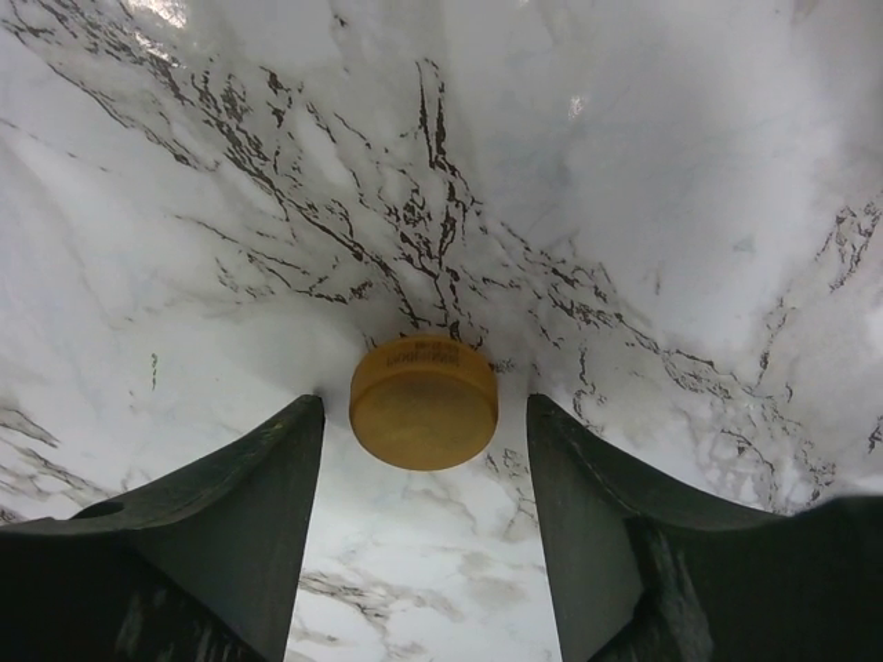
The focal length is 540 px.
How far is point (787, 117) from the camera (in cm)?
10.8
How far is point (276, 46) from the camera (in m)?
0.100
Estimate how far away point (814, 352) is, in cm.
14.5
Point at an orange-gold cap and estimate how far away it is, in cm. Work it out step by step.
Position in the image: (424, 389)
Endpoints: (351, 402), (497, 402)
Size in pixels = 497 - 351 = 146 px
Physical size: about 3.7 cm
Depth = focal length * physical size / size in pixels = 540 * 3.7 / 146 = 13.7 cm
